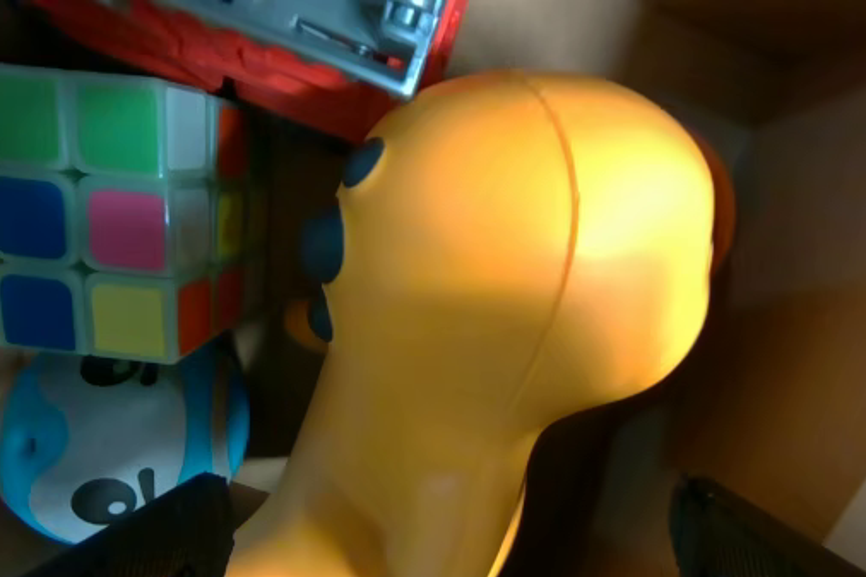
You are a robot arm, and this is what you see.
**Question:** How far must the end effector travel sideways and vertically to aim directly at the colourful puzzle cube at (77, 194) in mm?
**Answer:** 67 millimetres to the left, 47 millimetres up.

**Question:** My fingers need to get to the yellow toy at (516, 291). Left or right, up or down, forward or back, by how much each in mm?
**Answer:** 11 millimetres to the right, 38 millimetres up, 5 millimetres forward.

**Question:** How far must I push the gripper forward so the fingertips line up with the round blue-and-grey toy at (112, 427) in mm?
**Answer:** ~27 millimetres.

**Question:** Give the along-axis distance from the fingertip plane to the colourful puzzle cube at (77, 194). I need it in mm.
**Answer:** ~29 millimetres.

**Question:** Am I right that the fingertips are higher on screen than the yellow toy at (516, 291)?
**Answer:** No.

